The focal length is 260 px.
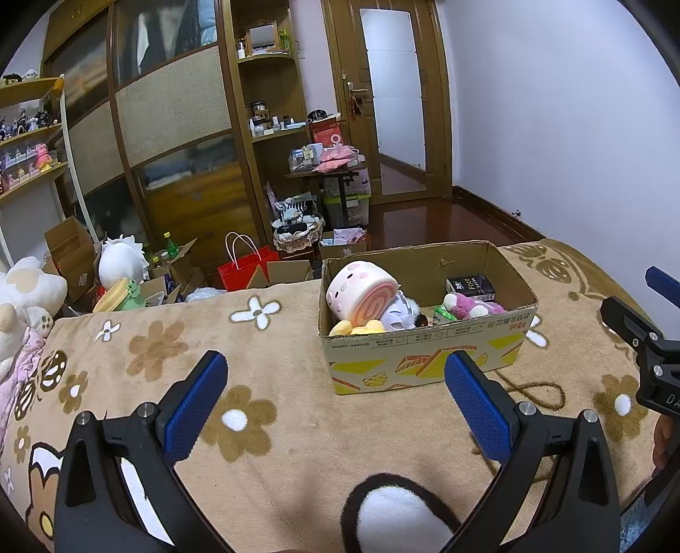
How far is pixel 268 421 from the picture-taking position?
27.5 centimetres

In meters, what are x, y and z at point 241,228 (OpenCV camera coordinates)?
(-0.535, -0.278, 1.382)

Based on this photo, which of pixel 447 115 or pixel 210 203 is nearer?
pixel 210 203

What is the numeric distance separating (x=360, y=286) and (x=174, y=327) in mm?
392

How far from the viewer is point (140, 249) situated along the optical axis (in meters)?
0.84

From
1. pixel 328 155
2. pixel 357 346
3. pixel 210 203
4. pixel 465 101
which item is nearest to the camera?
pixel 357 346

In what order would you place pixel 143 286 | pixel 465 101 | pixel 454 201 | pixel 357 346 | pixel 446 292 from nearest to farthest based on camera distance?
pixel 357 346 → pixel 446 292 → pixel 143 286 → pixel 465 101 → pixel 454 201

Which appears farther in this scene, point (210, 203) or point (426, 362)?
point (210, 203)

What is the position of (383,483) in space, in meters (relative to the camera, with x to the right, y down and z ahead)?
(0.045, 0.203, 0.197)

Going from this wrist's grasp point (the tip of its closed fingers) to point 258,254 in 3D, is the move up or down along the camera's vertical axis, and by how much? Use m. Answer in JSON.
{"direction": "up", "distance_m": 0.120}

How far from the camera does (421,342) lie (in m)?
0.24

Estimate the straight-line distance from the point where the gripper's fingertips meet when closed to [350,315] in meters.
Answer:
0.15

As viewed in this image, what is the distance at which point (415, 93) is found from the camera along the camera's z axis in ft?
5.23

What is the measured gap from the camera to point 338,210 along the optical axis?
151.7cm

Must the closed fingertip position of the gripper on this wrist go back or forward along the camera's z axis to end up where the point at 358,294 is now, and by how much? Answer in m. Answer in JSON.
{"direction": "forward", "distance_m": 0.142}

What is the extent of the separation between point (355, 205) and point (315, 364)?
137.0 cm

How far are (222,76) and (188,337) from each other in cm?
119.4

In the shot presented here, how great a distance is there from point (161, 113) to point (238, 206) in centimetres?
69.7

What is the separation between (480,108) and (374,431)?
6.672ft

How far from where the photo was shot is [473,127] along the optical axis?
61.18 inches

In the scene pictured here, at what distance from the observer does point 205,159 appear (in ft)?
3.88

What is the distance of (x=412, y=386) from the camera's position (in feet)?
0.95

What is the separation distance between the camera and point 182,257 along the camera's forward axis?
3.396ft

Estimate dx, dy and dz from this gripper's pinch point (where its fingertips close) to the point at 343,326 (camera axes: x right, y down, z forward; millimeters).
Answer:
(7, 13, 128)

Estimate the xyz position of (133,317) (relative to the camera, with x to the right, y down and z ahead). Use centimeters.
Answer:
(-47.1, 9.1, 46.7)

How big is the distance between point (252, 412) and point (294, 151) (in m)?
1.28

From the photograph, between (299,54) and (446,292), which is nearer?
(446,292)
